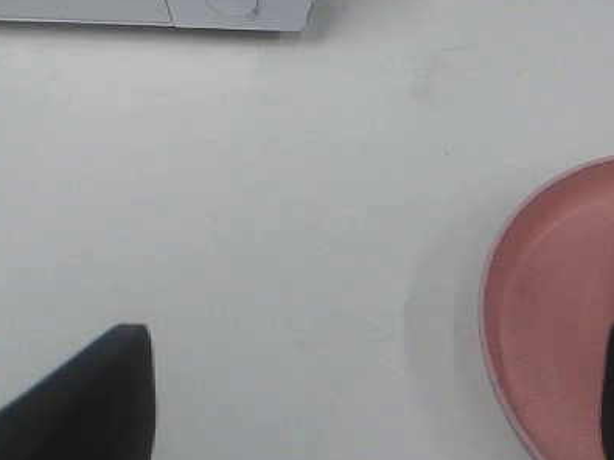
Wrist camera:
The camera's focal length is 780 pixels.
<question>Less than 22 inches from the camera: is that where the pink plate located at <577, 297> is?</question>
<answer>yes</answer>
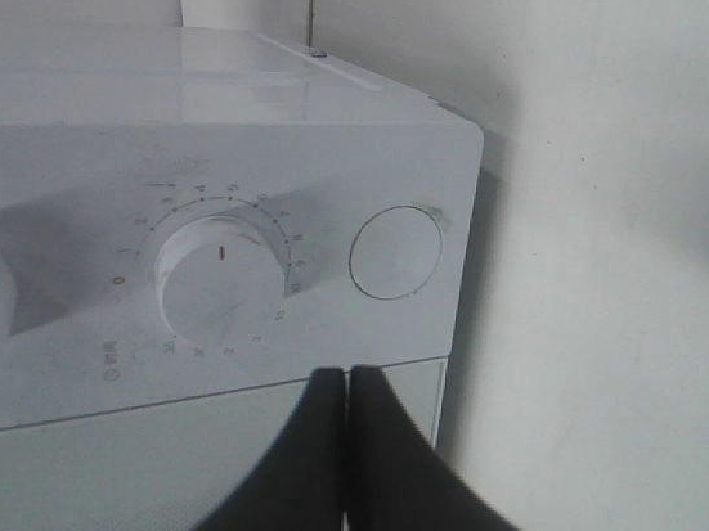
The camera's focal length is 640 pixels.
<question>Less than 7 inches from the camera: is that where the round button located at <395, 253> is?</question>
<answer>no</answer>
